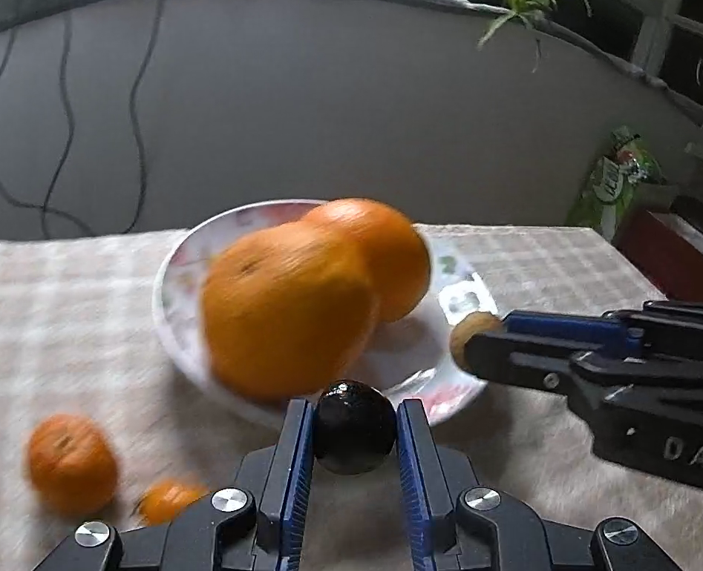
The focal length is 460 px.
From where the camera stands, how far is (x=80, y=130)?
1.470ft

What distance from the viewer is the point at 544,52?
613mm

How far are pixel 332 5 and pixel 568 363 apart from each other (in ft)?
1.697

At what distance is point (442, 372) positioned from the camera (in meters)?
0.214

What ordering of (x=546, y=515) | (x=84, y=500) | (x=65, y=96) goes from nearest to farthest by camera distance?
(x=84, y=500) < (x=546, y=515) < (x=65, y=96)

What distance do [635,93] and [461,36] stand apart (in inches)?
17.26

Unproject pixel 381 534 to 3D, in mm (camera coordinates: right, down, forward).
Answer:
(12, 99, 162)

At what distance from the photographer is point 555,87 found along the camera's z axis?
26.00 inches

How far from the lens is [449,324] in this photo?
0.247 m

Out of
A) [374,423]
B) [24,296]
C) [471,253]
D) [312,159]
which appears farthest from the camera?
[312,159]

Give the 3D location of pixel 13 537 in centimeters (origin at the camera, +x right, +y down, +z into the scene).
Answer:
(-13.3, 9.7, 12.1)

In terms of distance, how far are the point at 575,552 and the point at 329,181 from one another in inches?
24.20

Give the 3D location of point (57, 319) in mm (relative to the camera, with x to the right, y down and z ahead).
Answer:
(-164, 18, 217)

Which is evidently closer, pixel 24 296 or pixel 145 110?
pixel 24 296

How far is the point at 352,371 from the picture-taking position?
225mm

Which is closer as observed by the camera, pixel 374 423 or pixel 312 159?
pixel 374 423

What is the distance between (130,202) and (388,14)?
1.363 ft

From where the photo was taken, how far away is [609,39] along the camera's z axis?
1.480 m

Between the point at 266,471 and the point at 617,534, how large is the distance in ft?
0.222

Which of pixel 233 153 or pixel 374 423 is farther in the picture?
pixel 233 153

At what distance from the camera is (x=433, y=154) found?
26.48 inches

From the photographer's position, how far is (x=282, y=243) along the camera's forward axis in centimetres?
16.8

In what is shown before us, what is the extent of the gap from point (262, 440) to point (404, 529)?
0.072 meters
